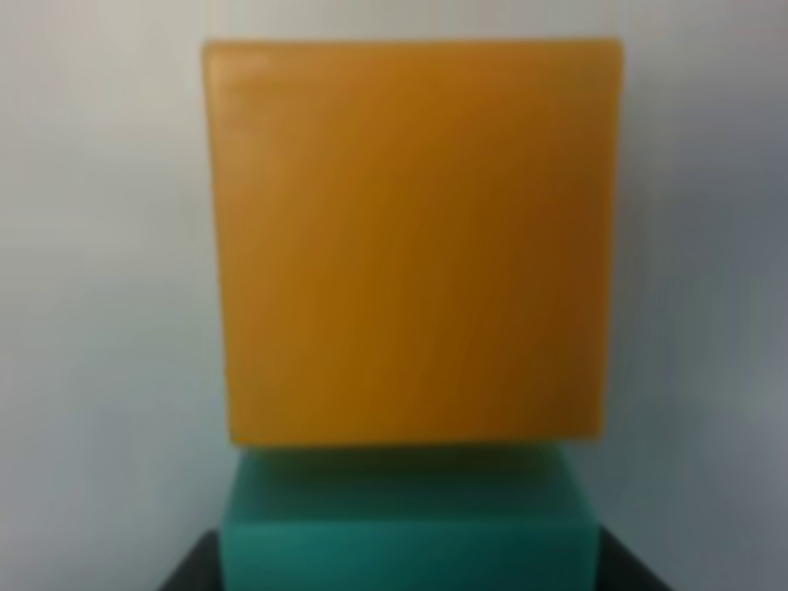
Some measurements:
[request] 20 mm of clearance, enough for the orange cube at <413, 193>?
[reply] no
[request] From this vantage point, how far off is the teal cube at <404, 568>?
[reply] 9.7 cm
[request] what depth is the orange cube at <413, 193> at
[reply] 8.5 cm
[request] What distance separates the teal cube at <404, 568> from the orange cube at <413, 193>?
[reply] 4.1 cm
